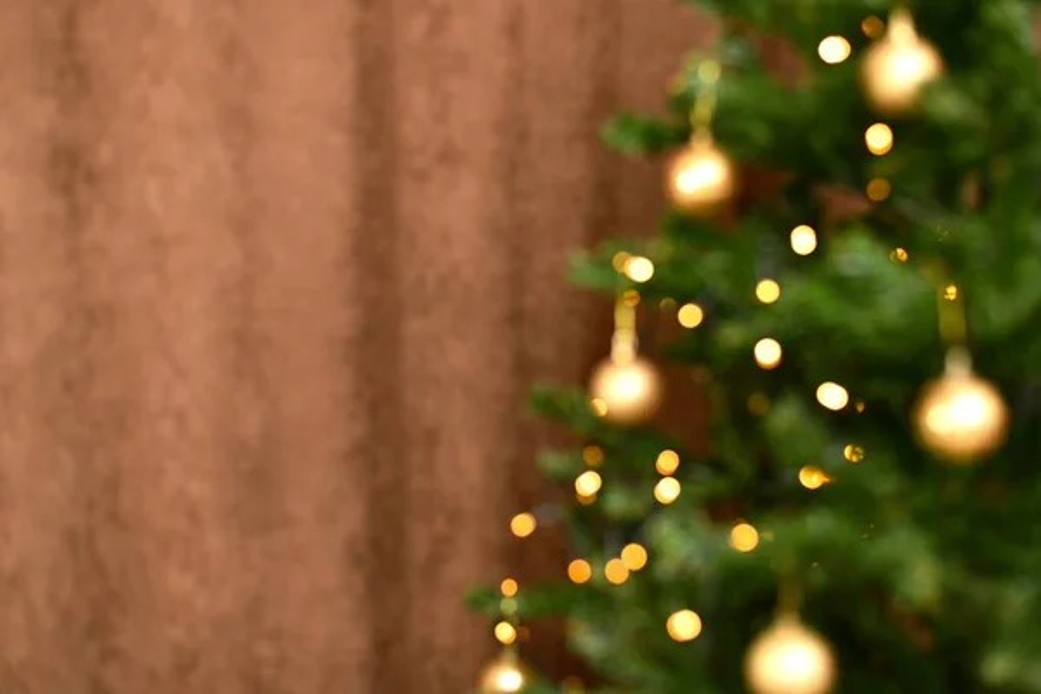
[request] Do you know how wide the hanging gold bauble @ x=962, y=413 is? No need to be exact. Reply in plain English.
[reply] Approximately 6 centimeters.
[request] What is the longest dimension of the ornament hanging string @ x=705, y=101? No need to be exact. Reply in plain English.
[reply] About 6 centimeters, I think.
[request] So how far is the ornament hanging string @ x=705, y=101 from the hanging gold bauble @ x=962, y=413? No need to be exact. Reply in plain English.
[reply] Around 31 centimeters.
[request] Compare the depth of the hanging gold bauble @ x=962, y=413 and the ornament hanging string @ x=705, y=101. Which is farther? Reply in plain English.
[reply] The ornament hanging string, it's more distant.
